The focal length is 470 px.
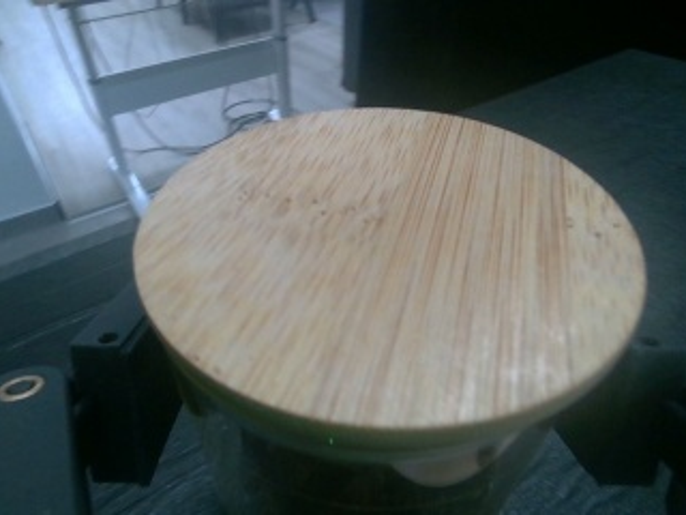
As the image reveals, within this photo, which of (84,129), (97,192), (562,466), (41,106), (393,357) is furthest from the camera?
(41,106)

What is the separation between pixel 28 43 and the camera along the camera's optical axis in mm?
2976

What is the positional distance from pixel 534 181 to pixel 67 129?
250.9 cm

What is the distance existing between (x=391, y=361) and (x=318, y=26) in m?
3.576

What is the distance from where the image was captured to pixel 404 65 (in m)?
1.274

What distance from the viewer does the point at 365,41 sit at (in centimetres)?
138.8

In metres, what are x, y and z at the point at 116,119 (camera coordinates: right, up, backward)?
(-1.096, 0.669, -2.177)

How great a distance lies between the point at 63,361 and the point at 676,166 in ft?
0.946

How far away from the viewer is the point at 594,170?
0.791 feet

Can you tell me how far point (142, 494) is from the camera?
11.8cm

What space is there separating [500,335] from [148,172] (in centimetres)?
201.1

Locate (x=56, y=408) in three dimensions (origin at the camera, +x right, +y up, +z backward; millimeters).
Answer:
(-39, -21, -60)

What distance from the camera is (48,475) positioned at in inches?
1.99

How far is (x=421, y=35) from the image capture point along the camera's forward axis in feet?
3.828

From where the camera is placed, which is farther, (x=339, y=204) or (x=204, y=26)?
(x=204, y=26)

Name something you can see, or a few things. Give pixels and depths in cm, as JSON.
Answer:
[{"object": "bamboo lid", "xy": [389, 262], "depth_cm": 5.4}]

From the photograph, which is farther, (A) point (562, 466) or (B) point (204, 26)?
(B) point (204, 26)

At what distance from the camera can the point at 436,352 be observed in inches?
1.84
